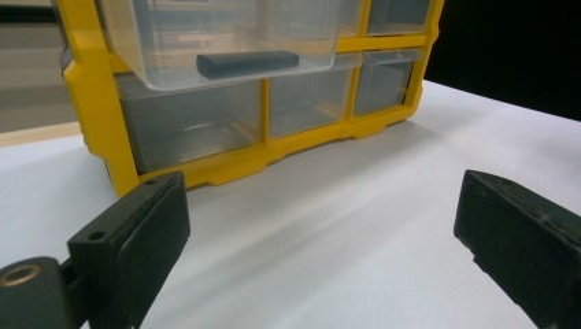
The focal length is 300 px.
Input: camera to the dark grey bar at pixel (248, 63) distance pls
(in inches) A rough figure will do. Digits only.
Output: 6
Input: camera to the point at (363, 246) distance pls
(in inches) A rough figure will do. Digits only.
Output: 9
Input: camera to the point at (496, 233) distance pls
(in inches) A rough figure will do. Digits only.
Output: 3
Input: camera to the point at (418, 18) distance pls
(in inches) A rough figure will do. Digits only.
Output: 14
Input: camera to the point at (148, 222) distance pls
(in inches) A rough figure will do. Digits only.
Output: 3
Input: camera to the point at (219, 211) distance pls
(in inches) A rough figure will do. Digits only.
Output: 10
